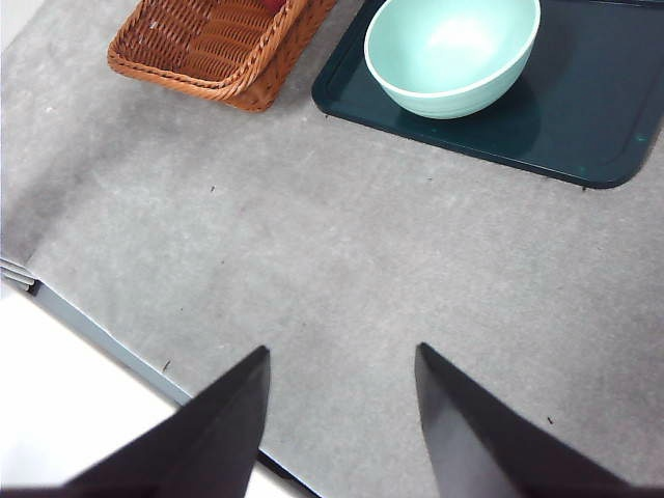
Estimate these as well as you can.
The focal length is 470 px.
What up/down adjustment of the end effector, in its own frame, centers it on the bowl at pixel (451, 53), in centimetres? Up by 8.1 cm
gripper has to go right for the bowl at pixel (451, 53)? Yes
